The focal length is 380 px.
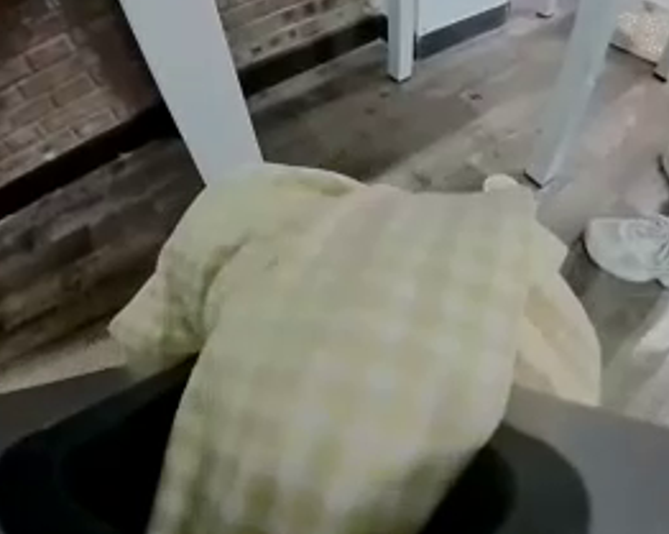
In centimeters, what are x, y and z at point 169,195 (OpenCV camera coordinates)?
(-39.9, -16.3, 87.5)

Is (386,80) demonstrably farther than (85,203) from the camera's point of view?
Yes

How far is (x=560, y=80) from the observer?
589 millimetres

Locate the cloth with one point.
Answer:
[340, 330]

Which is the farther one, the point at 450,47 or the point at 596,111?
the point at 450,47

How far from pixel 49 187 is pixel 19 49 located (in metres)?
0.406

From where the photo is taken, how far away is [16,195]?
857 millimetres

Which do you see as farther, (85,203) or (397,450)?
(85,203)

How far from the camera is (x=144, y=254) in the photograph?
2.632ft

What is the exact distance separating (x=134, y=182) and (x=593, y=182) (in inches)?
43.56

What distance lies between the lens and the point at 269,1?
84.8 centimetres

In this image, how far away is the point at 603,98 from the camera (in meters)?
0.894

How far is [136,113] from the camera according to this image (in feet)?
2.934

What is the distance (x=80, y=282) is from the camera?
0.779 m

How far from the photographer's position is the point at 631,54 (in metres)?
0.978

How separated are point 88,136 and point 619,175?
1.323 m

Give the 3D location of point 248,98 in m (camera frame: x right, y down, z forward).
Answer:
(-0.244, -0.480, 1.018)

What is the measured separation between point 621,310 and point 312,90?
902 millimetres
